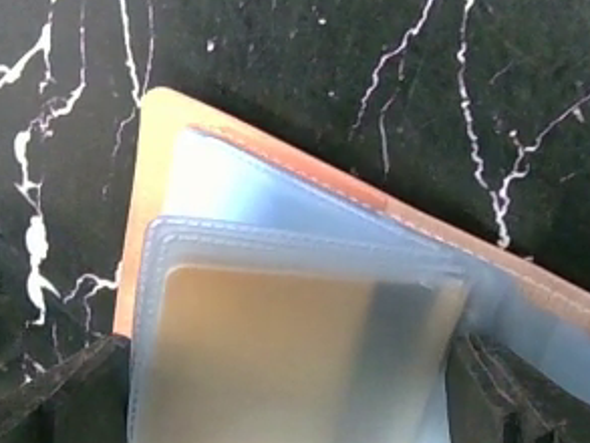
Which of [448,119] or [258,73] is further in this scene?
[258,73]

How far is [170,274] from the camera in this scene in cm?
12.7

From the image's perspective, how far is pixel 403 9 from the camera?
140mm

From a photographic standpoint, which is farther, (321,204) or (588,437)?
(321,204)

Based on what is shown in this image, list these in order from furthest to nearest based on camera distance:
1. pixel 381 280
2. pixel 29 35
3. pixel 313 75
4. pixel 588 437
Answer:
pixel 29 35, pixel 313 75, pixel 381 280, pixel 588 437

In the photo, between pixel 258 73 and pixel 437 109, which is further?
pixel 258 73

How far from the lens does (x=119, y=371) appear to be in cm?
13.4

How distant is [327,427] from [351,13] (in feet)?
0.252

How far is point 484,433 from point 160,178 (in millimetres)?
102

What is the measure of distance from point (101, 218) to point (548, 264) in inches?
4.52

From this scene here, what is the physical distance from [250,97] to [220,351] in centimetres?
5.6

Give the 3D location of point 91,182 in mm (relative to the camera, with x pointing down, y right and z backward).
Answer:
(-10, -51, -201)

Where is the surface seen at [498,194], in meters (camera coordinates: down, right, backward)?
(-0.005, 0.036, -0.140)

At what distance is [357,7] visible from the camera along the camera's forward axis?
146 millimetres

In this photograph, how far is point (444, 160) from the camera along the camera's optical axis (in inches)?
5.67

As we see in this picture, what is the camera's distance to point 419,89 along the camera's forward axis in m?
0.143

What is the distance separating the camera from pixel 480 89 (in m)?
0.136

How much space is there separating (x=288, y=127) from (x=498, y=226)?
47 millimetres

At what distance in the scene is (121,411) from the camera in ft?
0.445

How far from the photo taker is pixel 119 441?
0.134m

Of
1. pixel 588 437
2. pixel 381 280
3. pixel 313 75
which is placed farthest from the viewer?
pixel 313 75

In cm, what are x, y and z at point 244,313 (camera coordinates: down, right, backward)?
(1.5, -0.8, -13.2)

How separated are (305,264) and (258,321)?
0.013 m
